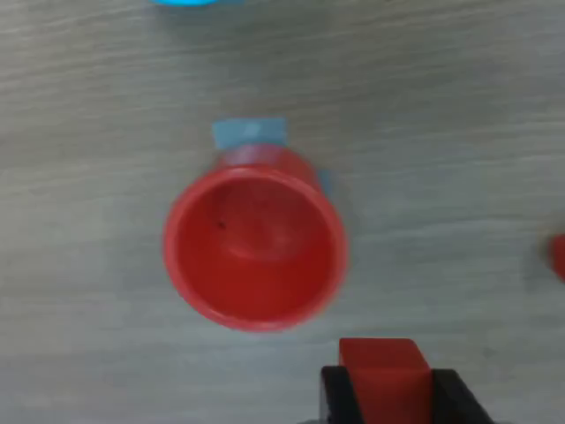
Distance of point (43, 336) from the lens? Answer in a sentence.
Point (43, 336) is at a depth of 39.0 centimeters.
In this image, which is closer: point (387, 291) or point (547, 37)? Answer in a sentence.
Looking at point (387, 291) and point (547, 37), the camera sits closer to point (547, 37).
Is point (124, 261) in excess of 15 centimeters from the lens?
yes
